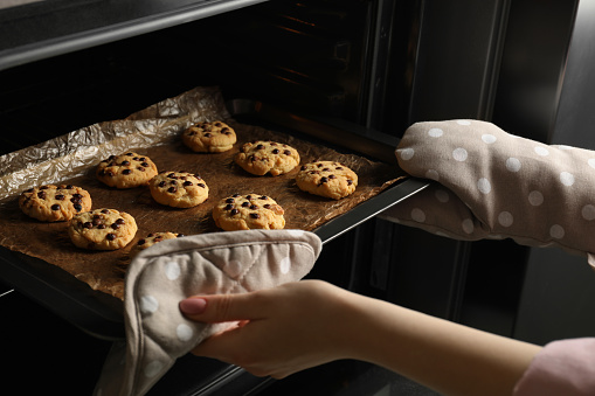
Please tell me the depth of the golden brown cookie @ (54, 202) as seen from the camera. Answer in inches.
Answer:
Close to 40.1in.
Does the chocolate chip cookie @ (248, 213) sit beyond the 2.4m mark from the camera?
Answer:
no
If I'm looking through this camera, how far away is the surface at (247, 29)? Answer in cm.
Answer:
Its depth is about 115.8cm.
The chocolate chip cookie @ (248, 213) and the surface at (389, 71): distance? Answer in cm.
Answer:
roughly 22.2cm
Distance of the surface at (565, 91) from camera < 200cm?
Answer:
yes
